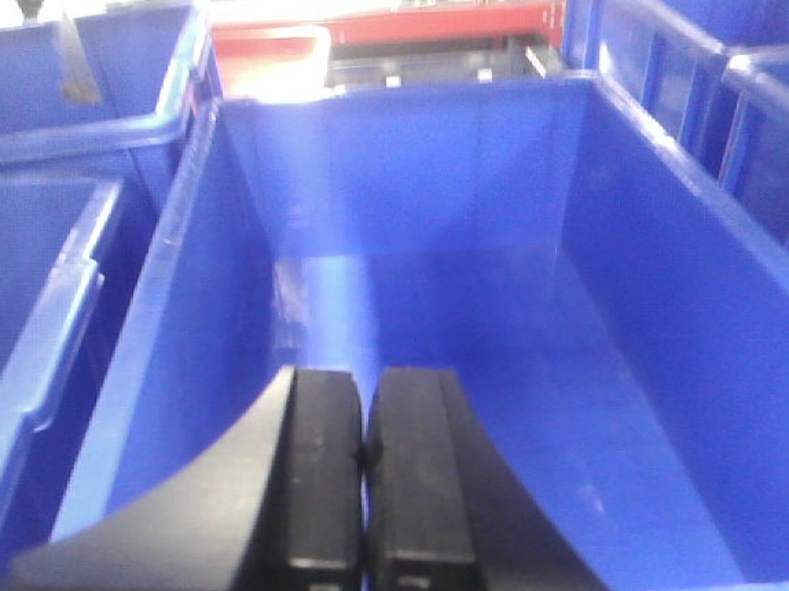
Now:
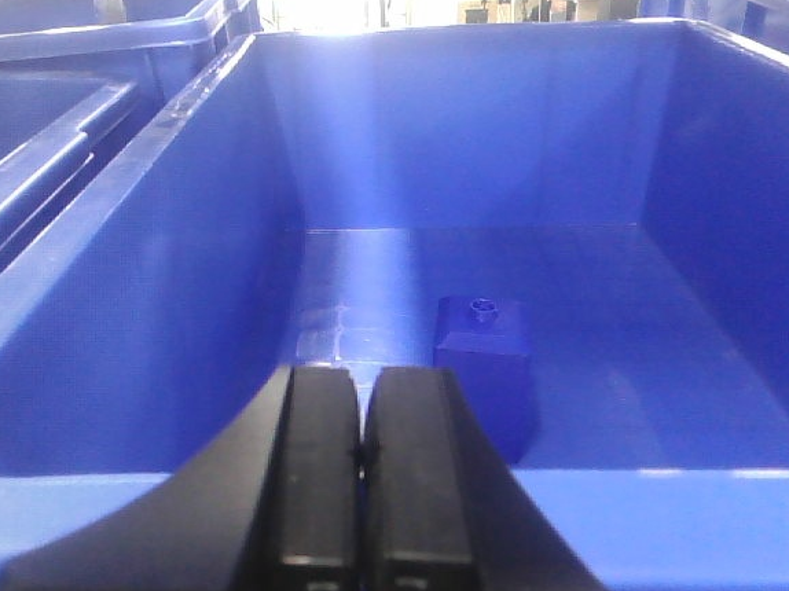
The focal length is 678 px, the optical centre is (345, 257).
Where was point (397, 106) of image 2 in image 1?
[348, 157]
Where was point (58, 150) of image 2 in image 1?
[79, 286]
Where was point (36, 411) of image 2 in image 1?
hidden
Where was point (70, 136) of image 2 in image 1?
[83, 267]
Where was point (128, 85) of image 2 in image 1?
[116, 185]
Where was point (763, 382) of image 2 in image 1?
[648, 399]
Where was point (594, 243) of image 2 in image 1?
[522, 264]
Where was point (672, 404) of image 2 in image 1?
[578, 423]
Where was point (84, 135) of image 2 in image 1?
[95, 262]
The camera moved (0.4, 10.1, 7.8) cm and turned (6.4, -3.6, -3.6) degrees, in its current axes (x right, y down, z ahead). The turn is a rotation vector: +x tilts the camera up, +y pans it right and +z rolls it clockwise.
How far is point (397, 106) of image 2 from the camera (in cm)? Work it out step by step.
Same point in image 1: (348, 157)
Lens distortion: small
With the camera's turn undone = (348, 157) rotated by (-6.4, 3.6, 3.6) degrees = (394, 235)
Parallax in y = 235 − 106 = 129 px
Pixels from centre = 235 − 257 = -22 px
Depth = (focal length × move down − pixels from centre × move ahead) ÷ parallax = (678 × 10.1 − (-22) × 7.8) ÷ 129 = (6847.8 − (-171.6)) ÷ 129 = 7019.4 ÷ 129 = 54.4 cm
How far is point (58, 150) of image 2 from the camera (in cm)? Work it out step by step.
Same point in image 1: (79, 286)
Lens distortion: small
With the camera's turn undone = (79, 286) rotated by (-6.4, 3.6, 3.6) degrees = (121, 346)
Parallax in y = 346 − 150 = 196 px
Pixels from centre = 346 − 257 = 89 px
Depth = (focal length × move down − pixels from centre × move ahead) ÷ parallax = (678 × 10.1 − 89 × 7.8) ÷ 196 = (6847.8 − 694.2) ÷ 196 = 6153.6 ÷ 196 = 31.4 cm
